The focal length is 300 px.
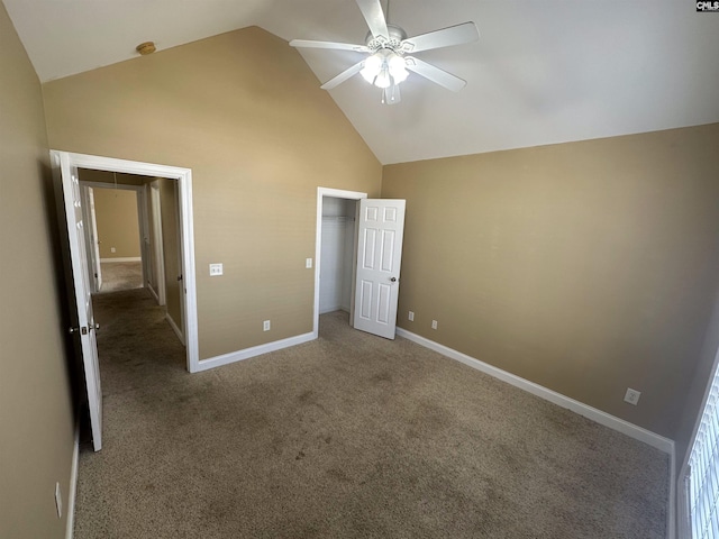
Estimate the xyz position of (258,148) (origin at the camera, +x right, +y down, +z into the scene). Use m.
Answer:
(-1.07, -1.28, 3.15)

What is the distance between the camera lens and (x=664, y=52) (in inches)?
71.5

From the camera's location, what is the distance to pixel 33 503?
1061 millimetres

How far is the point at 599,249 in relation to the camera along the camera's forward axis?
103 inches

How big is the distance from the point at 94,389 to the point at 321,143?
317 cm

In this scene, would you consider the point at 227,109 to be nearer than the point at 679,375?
No

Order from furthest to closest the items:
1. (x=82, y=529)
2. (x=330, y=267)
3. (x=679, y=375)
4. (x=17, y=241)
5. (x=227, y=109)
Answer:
(x=330, y=267), (x=227, y=109), (x=679, y=375), (x=82, y=529), (x=17, y=241)

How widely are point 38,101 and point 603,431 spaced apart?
4920 mm

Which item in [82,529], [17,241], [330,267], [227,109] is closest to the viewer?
[17,241]

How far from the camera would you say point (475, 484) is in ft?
6.57

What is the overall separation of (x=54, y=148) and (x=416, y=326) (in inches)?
158

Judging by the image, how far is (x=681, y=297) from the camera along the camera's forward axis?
90.2 inches

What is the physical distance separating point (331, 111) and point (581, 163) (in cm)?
272

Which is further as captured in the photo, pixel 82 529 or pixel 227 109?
pixel 227 109

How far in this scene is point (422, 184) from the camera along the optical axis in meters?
3.92

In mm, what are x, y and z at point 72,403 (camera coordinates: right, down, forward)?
(-2089, 977, 2162)

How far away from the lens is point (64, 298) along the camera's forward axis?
2.26m

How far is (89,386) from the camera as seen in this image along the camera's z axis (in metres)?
2.00

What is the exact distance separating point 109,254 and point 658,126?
11.1 metres

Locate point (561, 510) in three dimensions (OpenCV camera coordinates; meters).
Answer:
(1.27, 1.51, 1.86)

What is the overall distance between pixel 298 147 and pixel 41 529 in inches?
133

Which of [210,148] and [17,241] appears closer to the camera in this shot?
[17,241]

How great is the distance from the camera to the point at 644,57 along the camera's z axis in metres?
1.88
